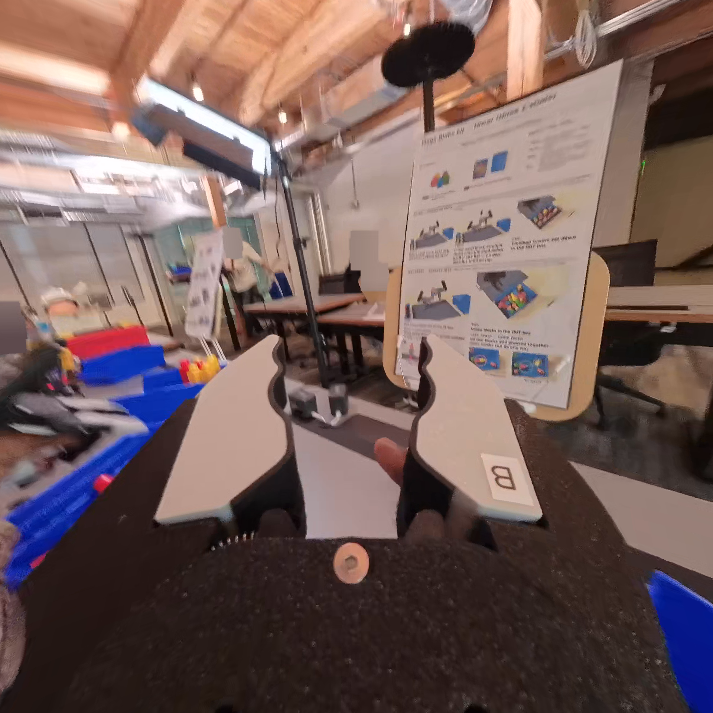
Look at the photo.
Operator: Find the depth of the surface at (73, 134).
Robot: 3.4 meters
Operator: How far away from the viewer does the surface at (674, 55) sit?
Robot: 4.3 meters
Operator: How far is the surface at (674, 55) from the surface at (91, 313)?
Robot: 8.0 meters
